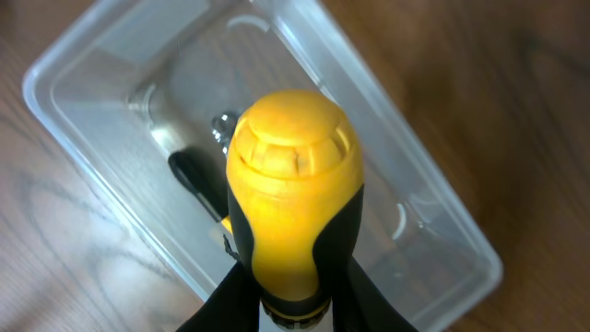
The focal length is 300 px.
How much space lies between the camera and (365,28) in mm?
286

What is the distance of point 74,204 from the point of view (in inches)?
11.77

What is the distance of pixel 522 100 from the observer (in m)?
0.303

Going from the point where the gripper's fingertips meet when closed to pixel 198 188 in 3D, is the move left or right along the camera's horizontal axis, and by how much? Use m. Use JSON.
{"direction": "left", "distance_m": 0.089}

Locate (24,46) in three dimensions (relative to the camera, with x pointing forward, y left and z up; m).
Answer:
(0.276, 0.249, 0.110)

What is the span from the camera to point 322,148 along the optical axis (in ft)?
0.227

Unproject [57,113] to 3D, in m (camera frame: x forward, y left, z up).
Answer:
(0.199, 0.158, 0.034)

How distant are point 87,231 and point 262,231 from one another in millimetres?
314

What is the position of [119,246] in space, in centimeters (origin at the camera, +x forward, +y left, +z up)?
(30.7, 17.9, -8.5)

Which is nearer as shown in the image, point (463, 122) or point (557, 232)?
point (463, 122)

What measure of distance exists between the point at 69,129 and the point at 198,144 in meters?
0.107

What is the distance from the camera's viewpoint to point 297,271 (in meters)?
0.073

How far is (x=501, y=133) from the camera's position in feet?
1.007

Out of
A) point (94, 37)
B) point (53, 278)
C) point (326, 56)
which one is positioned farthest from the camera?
point (53, 278)

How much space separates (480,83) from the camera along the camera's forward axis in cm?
29.9

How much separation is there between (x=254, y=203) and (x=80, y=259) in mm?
331

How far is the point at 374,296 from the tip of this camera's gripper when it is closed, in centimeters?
3.5

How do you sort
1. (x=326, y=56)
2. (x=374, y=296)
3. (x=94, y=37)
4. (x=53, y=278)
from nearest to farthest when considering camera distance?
(x=374, y=296) → (x=94, y=37) → (x=326, y=56) → (x=53, y=278)

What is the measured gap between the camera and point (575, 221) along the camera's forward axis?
0.324 meters

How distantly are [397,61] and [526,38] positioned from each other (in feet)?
0.432

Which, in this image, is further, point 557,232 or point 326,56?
point 557,232

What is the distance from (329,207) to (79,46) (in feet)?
0.682

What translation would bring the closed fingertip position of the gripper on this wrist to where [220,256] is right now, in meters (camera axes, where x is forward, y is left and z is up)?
(0.218, 0.075, -0.062)

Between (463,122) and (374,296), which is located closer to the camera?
(374,296)

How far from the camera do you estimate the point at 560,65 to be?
29.9cm

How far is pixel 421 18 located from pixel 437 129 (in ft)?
0.357

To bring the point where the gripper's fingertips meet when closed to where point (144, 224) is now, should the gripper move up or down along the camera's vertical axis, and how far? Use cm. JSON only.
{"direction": "down", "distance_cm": 2.6}
